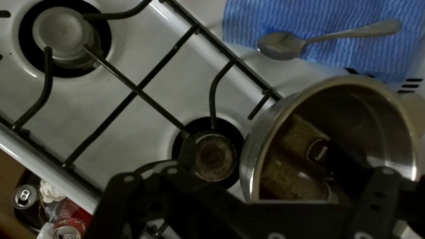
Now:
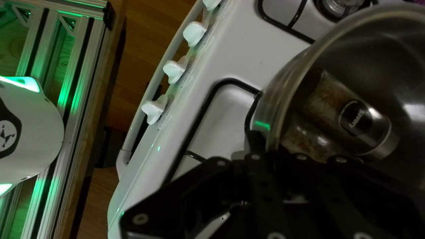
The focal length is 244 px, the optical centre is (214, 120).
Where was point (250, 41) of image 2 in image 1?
out of view
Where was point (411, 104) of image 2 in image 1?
out of view
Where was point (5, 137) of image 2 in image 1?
out of view
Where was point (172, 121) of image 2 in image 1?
out of view
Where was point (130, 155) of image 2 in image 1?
out of view
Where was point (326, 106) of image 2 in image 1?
moved
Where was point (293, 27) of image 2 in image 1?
out of view
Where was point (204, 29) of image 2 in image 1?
out of view
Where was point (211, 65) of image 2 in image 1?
out of view
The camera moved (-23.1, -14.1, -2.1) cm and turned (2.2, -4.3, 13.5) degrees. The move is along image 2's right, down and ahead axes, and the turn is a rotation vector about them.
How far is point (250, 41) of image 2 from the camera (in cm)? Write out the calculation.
Same point in image 1: out of view, so can't triangulate
Depth by eye ≈ 33.7 cm
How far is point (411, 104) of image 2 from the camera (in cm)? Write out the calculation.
Same point in image 1: out of view, so can't triangulate
Depth by eye ≈ 19.1 cm
